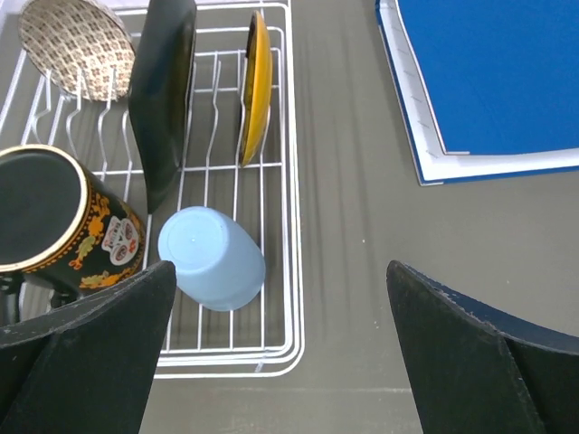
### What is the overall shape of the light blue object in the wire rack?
Roughly cylindrical, slightly tapered

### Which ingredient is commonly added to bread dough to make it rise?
Yeast

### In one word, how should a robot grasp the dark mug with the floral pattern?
Gently

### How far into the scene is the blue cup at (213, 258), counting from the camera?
Maybe 24.8 cm.

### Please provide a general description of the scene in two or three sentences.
A white wire rack on a grey surface holds several pieces of tableware, including a light blue cup, a dark mug with an orange floral pattern, and upright dishes in dark and yellow tones. A blue item with white edges lies to the upper right. Two black gripper fingers extend into the lower part of the view.

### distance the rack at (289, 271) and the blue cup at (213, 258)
Roughly 13.4 cm.

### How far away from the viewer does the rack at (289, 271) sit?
36.8 cm, roughly.

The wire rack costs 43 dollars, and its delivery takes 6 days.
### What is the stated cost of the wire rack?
43 dollars

